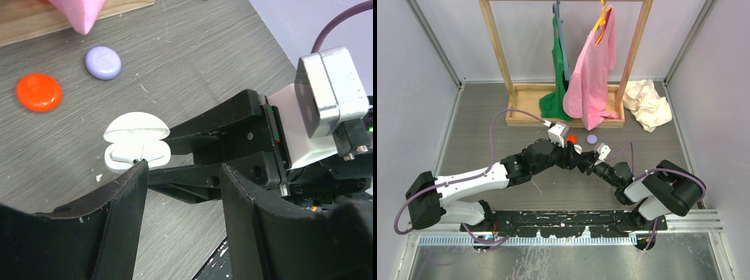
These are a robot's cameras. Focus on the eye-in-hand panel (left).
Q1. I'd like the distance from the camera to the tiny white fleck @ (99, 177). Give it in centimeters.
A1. 29.9 cm

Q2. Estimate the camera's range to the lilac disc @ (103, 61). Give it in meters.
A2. 0.321 m

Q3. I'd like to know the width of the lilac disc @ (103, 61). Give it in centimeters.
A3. 4.9 cm

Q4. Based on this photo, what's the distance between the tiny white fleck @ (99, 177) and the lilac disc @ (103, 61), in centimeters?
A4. 16.0 cm

